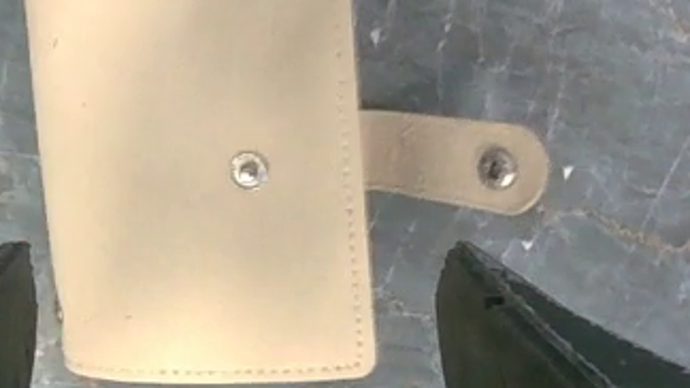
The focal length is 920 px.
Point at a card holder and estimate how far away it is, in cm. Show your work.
Location: (216, 154)
Opposite edges: (44, 180), (527, 131)
Span in pixels = √((527 - 44)² + (180 - 131)²) = 485 px
Real span ≈ 11.5 cm
Depth = focal length · real span / span in pixels = 920 · 11.5 / 485 = 21.8 cm
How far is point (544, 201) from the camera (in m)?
0.267
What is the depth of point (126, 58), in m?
0.205
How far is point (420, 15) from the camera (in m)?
0.245
